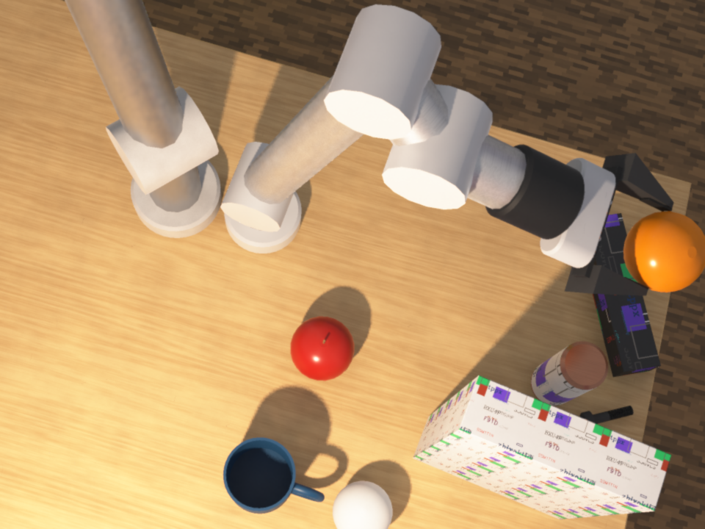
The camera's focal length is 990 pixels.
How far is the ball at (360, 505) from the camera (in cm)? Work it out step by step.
Physical size ≈ 6.3 cm
Edge pixels: (333, 505), (391, 505)
Size in the image = 391 - 333 = 58 px
Distance from the camera = focal length · physical size / size in the image = 990 · 6.3 / 58 = 107.5 cm
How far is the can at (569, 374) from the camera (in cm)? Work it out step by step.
Physical size ≈ 5.1 cm
Edge pixels: (558, 352), (579, 394)
Size in the image = √((579 - 558)² + (394 - 352)²) = 47 px
Distance from the camera = focal length · physical size / size in the image = 990 · 5.1 / 47 = 107.4 cm
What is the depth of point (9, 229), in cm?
119.0
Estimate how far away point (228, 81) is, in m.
1.265
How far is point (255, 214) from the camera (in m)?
1.084
